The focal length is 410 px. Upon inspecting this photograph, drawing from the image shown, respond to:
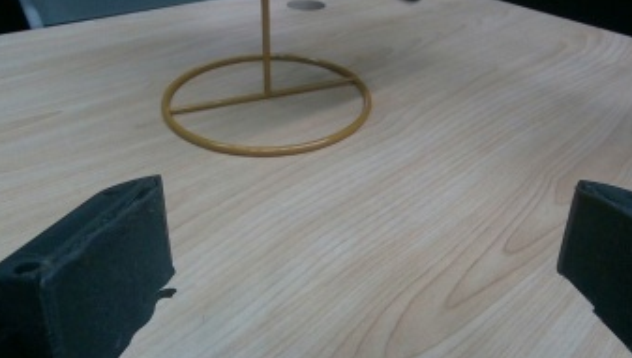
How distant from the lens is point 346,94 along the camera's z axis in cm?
33.2

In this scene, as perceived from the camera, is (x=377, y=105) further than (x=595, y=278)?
Yes

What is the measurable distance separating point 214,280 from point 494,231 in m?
0.14

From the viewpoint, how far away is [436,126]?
0.974 feet

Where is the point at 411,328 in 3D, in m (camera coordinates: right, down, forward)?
(0.040, 0.063, 0.169)

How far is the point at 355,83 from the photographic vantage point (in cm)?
34.5

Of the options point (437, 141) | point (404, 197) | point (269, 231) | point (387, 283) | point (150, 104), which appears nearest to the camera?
point (387, 283)

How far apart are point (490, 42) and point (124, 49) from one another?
38.0 centimetres

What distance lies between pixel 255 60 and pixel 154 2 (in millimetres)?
1541

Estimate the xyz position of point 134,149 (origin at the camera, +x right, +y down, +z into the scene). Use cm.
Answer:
(-11.8, -1.9, 26.6)

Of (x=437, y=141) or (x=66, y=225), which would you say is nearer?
(x=66, y=225)

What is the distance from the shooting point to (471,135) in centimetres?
28.9

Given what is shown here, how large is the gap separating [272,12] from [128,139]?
29.7 centimetres

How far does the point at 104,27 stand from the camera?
1.452 ft

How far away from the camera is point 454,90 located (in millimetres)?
344

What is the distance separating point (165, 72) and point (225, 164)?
0.501 feet

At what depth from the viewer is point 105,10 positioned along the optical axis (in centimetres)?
156.6

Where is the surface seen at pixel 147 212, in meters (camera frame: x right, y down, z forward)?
(-0.034, 0.007, 0.082)

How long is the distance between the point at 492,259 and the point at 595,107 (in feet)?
0.71

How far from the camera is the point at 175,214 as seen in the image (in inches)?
8.65

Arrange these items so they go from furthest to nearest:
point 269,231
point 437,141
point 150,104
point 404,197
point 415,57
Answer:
1. point 415,57
2. point 150,104
3. point 437,141
4. point 404,197
5. point 269,231

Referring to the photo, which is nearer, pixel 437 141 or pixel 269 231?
pixel 269 231

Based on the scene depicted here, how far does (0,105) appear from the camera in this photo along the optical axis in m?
0.30
